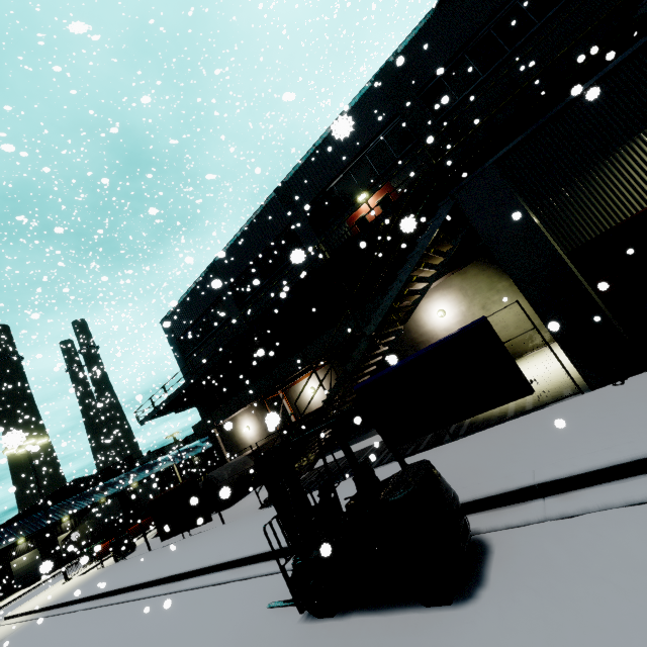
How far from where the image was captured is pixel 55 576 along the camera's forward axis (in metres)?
34.8

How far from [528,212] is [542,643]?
22.1ft

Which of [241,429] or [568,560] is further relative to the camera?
[241,429]

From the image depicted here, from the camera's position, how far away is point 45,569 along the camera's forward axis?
2488mm

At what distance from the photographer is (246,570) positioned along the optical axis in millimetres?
7156

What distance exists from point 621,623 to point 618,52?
15.9m

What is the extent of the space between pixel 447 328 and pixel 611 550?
43.0ft

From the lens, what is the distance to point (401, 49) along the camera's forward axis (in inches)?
607

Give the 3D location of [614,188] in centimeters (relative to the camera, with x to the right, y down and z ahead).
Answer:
(543, -252, 604)

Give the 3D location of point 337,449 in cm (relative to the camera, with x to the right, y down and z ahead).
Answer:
(69, 634, 1630)

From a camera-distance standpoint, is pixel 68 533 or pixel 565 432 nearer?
pixel 565 432

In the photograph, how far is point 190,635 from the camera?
582 cm

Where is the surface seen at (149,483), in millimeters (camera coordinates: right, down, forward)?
(-23988, 22041, 44500)

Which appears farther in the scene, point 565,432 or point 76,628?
point 76,628

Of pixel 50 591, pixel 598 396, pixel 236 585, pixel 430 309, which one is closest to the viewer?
pixel 598 396

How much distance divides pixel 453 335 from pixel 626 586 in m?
5.46

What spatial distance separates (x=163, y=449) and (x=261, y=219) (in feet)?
225

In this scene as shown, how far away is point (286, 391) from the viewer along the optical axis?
2139 centimetres

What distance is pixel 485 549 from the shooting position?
3922mm

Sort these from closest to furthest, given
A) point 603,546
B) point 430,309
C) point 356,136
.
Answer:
point 603,546, point 430,309, point 356,136

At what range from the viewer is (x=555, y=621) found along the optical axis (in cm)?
266

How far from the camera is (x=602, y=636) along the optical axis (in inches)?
93.7

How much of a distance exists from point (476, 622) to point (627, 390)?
4.54 metres
